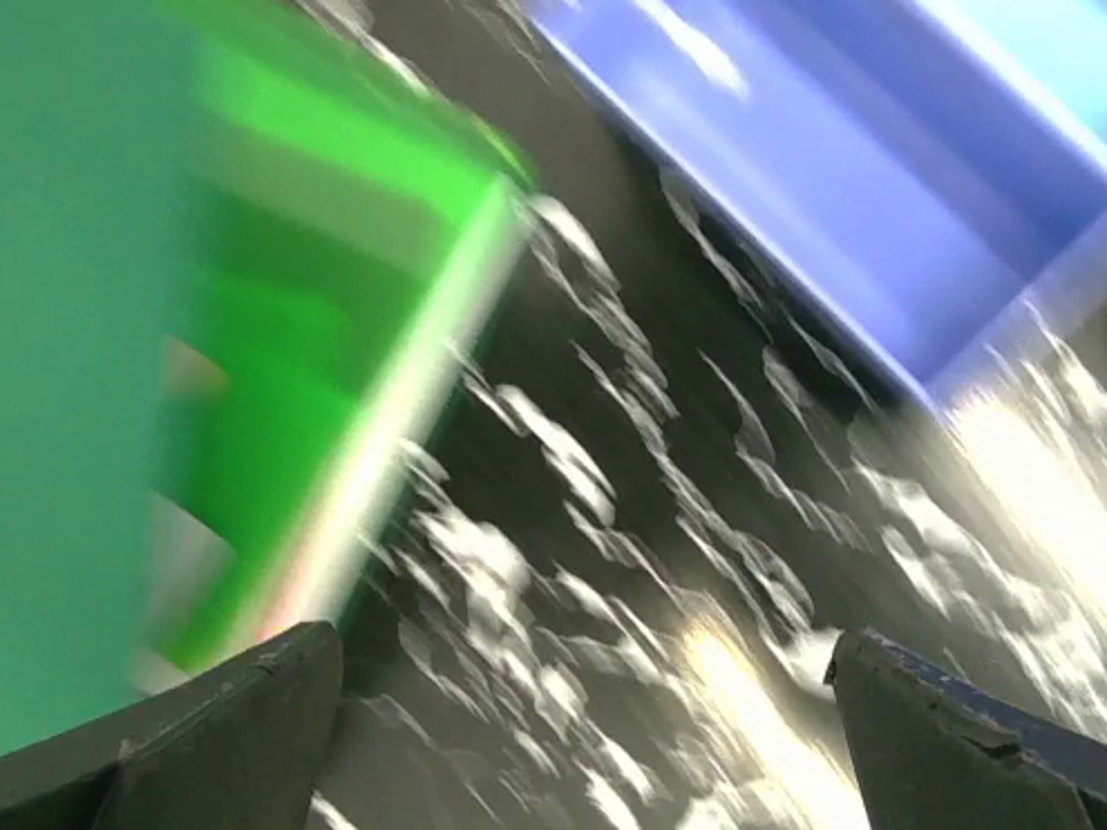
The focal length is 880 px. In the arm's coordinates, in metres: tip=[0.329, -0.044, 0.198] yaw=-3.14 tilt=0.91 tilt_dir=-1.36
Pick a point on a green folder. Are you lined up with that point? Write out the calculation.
Green folder: at (36, 99)
Where the gripper would land if lowered vertically: (717, 589)
Offset right in the image ≈ -0.135 m
Offset up in the image ≈ 0.116 m
Image right, in the arm's axes = (cos(yaw), sin(yaw)) = (cos(-3.14), sin(-3.14)) = (-1.000, -0.002)
Image up, in the arm's axes = (-sin(yaw), cos(yaw)) = (0.002, -1.000)
Move = offset right · image right + offset up · image up = -0.135 · (-1.000, -0.002) + 0.116 · (0.002, -1.000) = (0.135, -0.116) m
Target = tip + move = (0.329, -0.044) + (0.135, -0.116) = (0.464, -0.160) m
Length of the move = √(0.135² + (-0.116)²) = 0.178 m
Lined up (within 0.02 m)? 0.178 ≥ 0.02, so no
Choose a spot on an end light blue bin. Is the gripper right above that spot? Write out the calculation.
End light blue bin: at (924, 148)
Where the gripper would land if lowered vertically: (717, 589)
Offset right in the image ≈ 0.071 m
Offset up in the image ≈ 0.155 m
Image right, in the arm's axes = (cos(yaw), sin(yaw)) = (cos(-3.14), sin(-3.14)) = (-1.000, -0.002)
Image up, in the arm's axes = (-sin(yaw), cos(yaw)) = (0.002, -1.000)
Move = offset right · image right + offset up · image up = 0.071 · (-1.000, -0.002) + 0.155 · (0.002, -1.000) = (-0.071, -0.155) m
Target = tip + move = (0.329, -0.044) + (-0.071, -0.155) = (0.258, -0.199) m
Length of the move = √((-0.071)² + (-0.155)²) = 0.170 m
Lined up (within 0.02 m)? 0.170 ≥ 0.02, so no
